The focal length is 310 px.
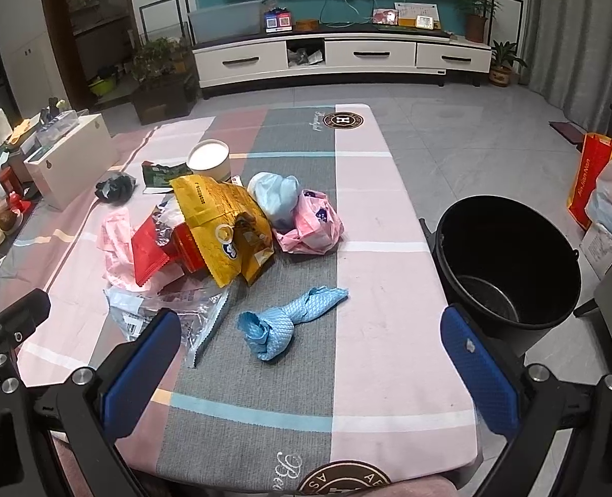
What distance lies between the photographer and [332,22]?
5.605 feet

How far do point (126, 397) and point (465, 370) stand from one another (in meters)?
0.101

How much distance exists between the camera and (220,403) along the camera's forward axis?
0.259m

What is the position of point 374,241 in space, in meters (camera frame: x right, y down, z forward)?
(0.084, -0.007, 0.375)

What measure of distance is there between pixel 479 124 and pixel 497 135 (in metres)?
0.132

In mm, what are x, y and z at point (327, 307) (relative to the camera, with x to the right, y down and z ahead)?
(22, 60, 313)

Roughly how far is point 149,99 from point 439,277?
1944 mm

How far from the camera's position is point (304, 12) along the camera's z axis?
1.656 metres

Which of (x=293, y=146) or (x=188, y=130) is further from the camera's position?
(x=188, y=130)

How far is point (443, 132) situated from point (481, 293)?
1142mm

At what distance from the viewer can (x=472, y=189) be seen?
3.482 ft

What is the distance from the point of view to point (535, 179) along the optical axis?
1078mm

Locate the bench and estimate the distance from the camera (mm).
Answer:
(383, 276), 341 mm

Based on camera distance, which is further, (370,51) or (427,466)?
(370,51)

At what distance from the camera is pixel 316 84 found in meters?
1.838

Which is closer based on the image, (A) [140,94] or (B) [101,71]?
(A) [140,94]

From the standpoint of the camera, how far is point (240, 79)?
175.4cm

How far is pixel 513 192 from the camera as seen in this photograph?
1.029 metres
